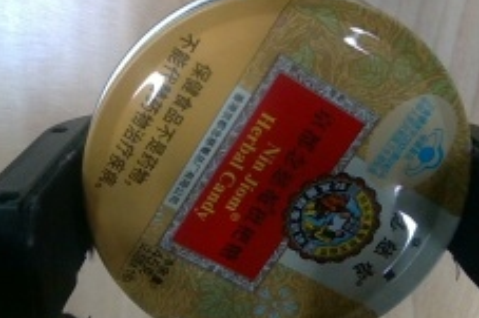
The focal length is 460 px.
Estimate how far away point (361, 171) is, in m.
0.069
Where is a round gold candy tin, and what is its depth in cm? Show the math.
Position in the image: (279, 146)
Opposite edges: (85, 166), (467, 166)
Size in the image = 467 - 85 = 382 px
Physical size ≈ 5.9 cm
Depth = focal length · physical size / size in the image = 460 · 5.9 / 382 = 7.1 cm
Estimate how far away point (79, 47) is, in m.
0.144
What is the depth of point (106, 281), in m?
0.176
